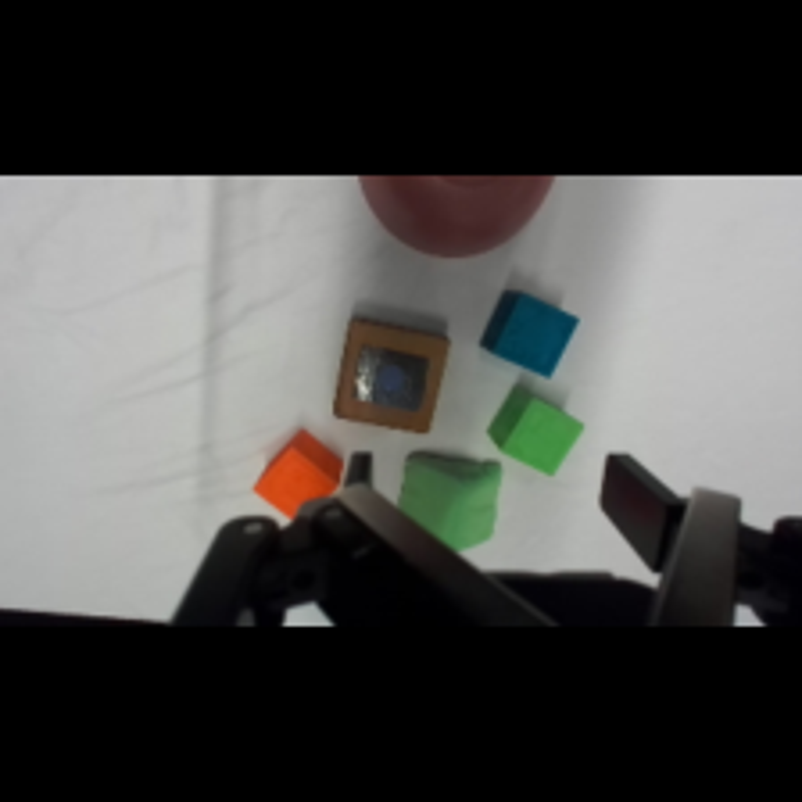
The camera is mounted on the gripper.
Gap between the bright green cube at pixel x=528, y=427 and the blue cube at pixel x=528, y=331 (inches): 0.7
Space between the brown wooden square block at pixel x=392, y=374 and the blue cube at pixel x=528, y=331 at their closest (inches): 1.3
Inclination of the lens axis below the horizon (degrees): 76
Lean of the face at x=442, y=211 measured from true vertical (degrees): 79
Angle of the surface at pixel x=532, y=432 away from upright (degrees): 89
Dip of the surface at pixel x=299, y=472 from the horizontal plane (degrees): 1
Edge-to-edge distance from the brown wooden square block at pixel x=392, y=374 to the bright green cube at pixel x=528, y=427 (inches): 2.4
